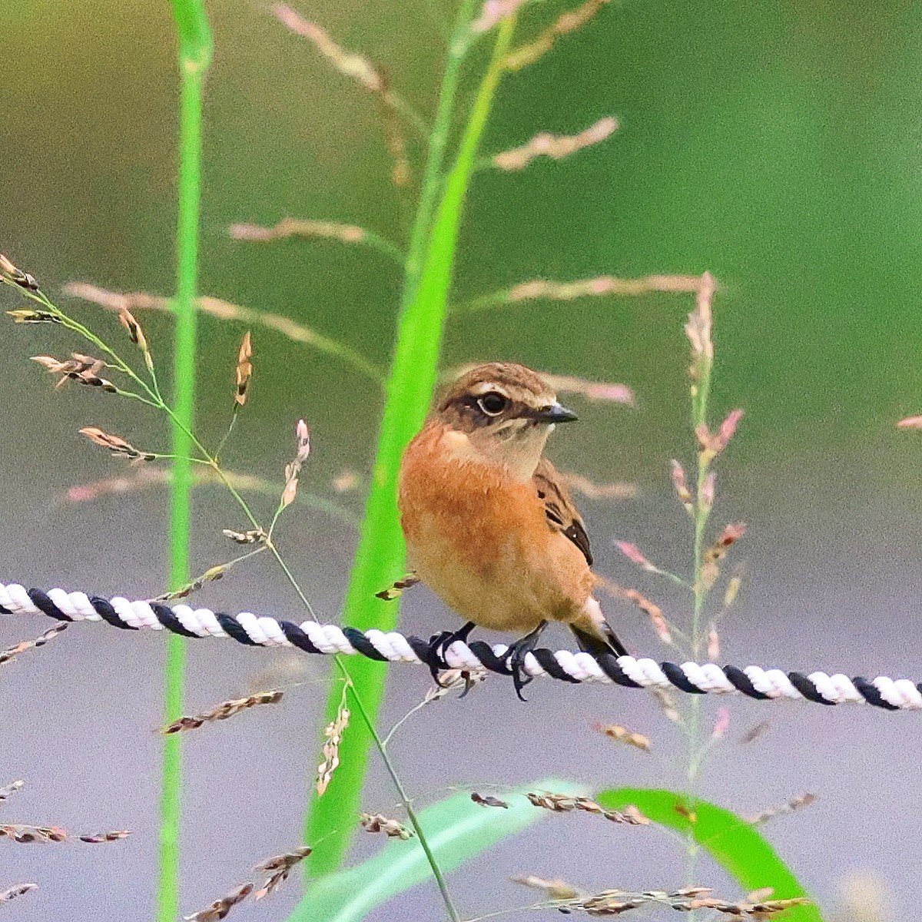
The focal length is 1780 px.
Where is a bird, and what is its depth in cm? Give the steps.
Location: (499, 517)
Edges: (464, 373), (522, 697)
Apparent size = sqrt((522 - 464)^2 + (697 - 373)^2) = 329 px
Physical size ≈ 10.0 cm
Depth = focal length * physical size / apparent size = 1780 * 10.0 / 329 = 54.1 cm
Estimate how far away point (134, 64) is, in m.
0.656
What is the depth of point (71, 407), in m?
0.660
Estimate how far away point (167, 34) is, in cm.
65.4
